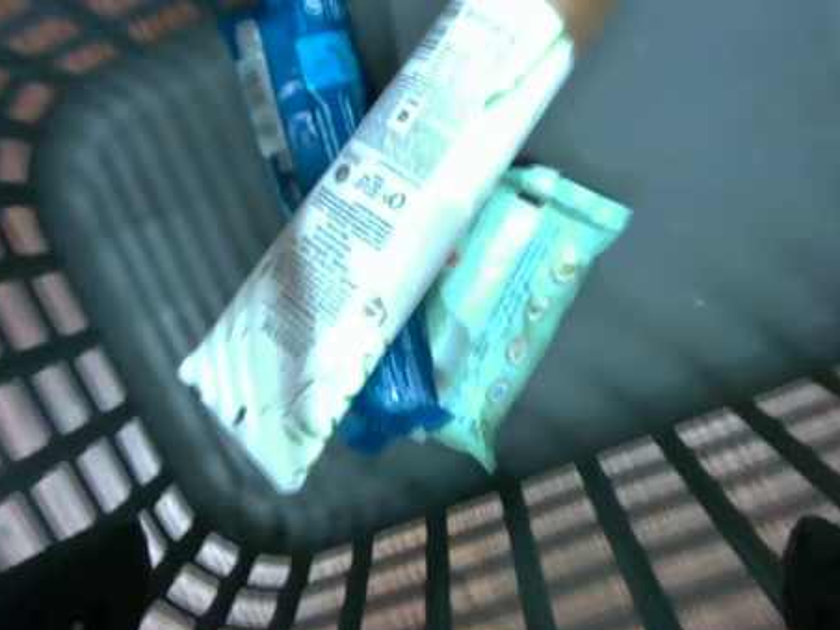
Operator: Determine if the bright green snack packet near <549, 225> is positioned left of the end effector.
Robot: nope
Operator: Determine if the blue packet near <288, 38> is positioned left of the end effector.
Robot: yep
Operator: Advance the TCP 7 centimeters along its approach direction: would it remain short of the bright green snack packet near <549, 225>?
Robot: yep
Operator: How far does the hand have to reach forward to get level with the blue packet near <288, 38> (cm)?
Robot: Roughly 17.5 centimeters.
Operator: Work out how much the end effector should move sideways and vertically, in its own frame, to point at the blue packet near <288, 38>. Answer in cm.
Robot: Left 6.2 centimeters and up 7.4 centimeters.
